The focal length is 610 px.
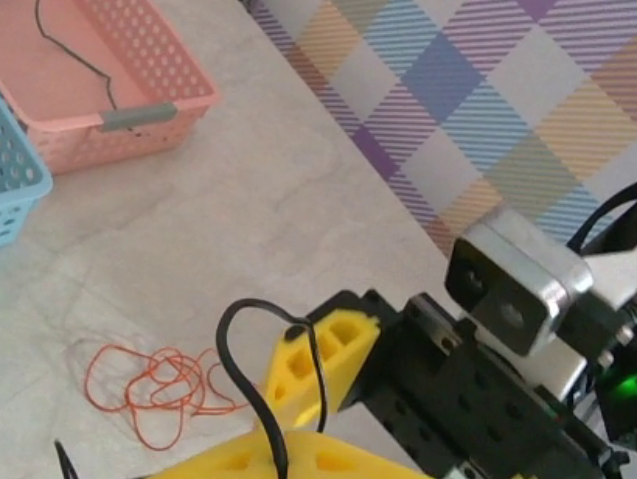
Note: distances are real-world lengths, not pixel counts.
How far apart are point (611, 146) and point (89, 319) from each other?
0.594 m

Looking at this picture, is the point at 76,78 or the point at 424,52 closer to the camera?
the point at 76,78

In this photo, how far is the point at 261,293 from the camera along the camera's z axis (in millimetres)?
586

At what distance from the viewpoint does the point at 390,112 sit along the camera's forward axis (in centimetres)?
87.9

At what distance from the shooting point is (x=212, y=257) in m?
0.578

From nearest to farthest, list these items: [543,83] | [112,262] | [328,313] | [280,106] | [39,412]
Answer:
[328,313] < [39,412] < [112,262] < [543,83] < [280,106]

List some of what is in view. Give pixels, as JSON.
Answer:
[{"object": "tangled orange-red cable", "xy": [154, 381]}, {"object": "thin black cable", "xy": [224, 332]}]

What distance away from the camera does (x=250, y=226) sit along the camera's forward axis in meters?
0.632

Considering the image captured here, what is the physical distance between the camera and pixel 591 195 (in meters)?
0.740

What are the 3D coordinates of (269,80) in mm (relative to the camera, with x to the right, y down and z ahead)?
(-67, -215, 820)

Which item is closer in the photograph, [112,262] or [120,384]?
[120,384]

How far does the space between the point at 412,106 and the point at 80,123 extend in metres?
0.508

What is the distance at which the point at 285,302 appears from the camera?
0.596 meters

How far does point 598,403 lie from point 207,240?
371mm

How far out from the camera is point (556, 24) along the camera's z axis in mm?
716

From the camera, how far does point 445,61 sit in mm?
810

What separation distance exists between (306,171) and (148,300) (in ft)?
0.971

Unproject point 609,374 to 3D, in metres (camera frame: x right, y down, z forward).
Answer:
(0.151, 0.070, 0.326)
